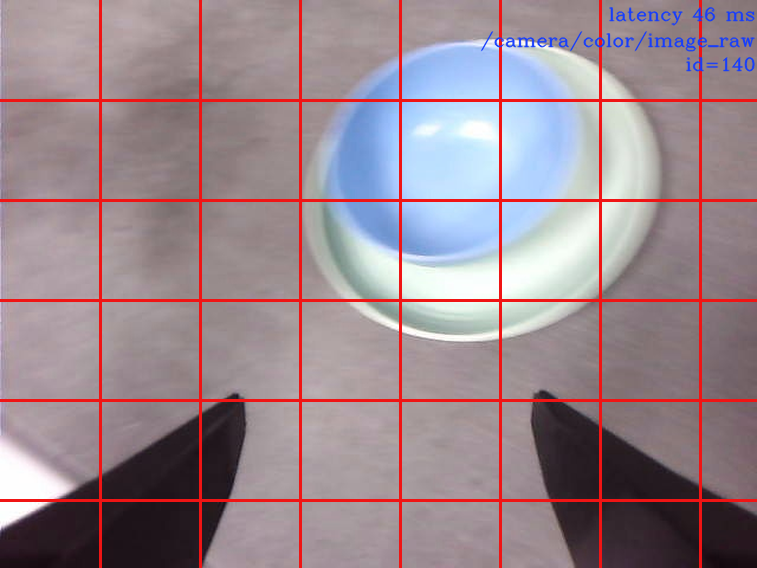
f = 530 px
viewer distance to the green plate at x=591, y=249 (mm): 309
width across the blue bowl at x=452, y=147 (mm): 138
